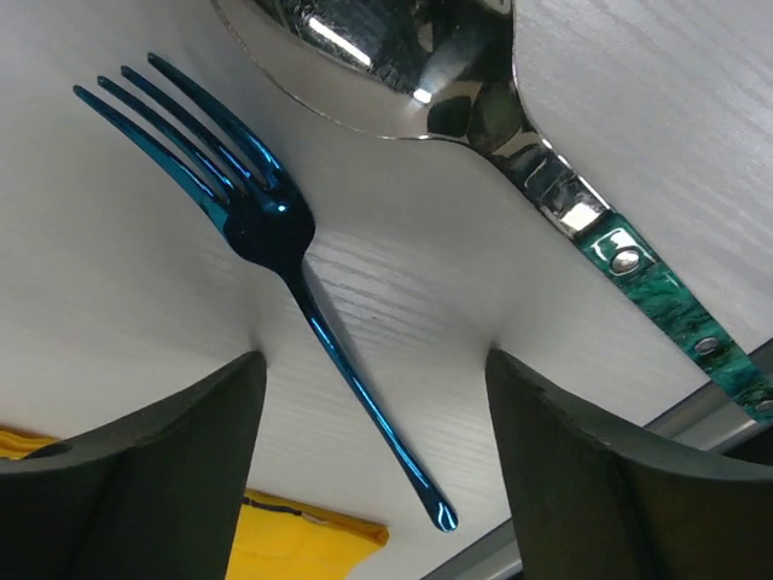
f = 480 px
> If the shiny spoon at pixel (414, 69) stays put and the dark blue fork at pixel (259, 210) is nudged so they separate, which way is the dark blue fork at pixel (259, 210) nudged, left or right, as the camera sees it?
left
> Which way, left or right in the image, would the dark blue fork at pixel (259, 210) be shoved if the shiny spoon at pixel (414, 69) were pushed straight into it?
left
